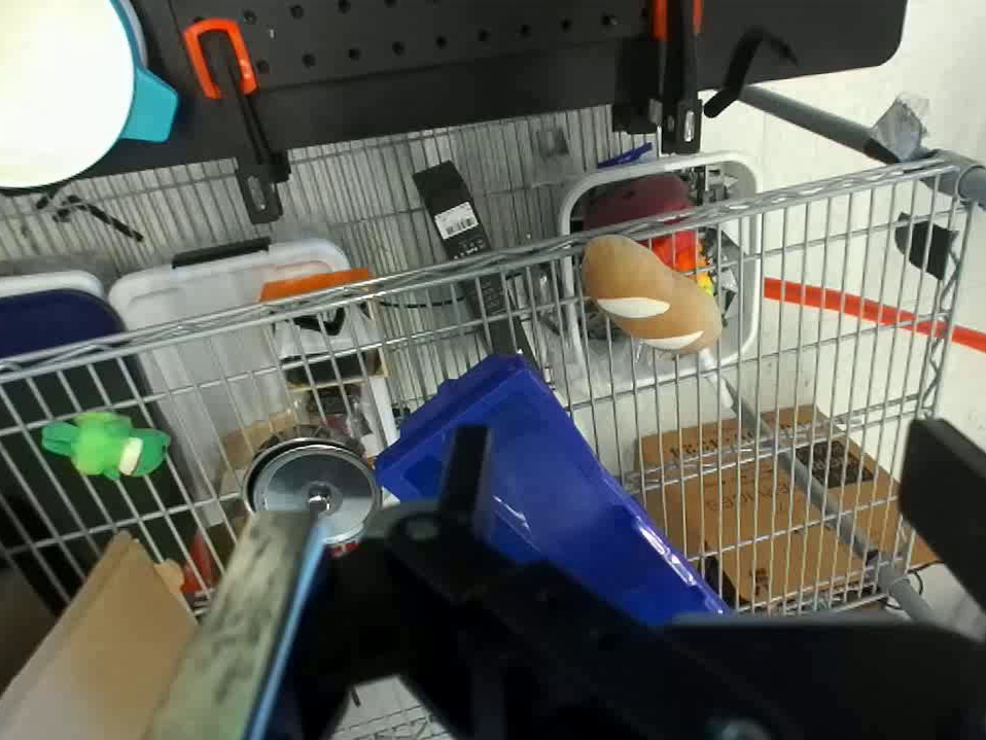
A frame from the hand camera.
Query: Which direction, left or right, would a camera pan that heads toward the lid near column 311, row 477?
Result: left
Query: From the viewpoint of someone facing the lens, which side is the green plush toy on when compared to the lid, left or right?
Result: right
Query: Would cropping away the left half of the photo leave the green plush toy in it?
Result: no
